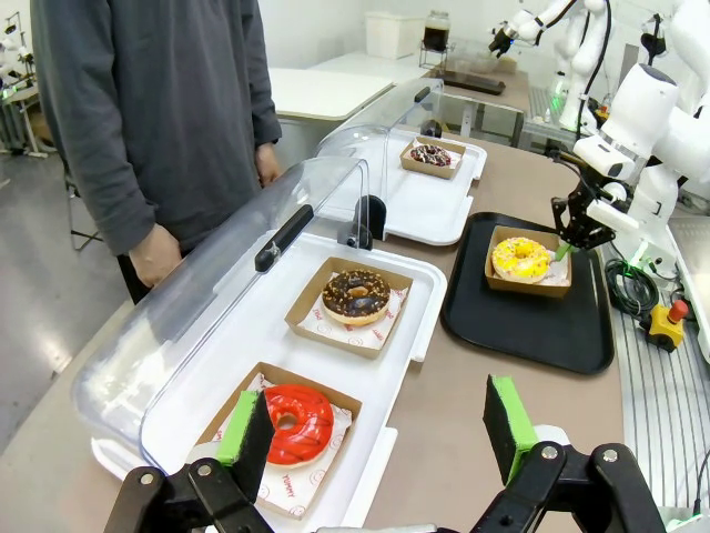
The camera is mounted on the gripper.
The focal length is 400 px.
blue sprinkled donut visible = no
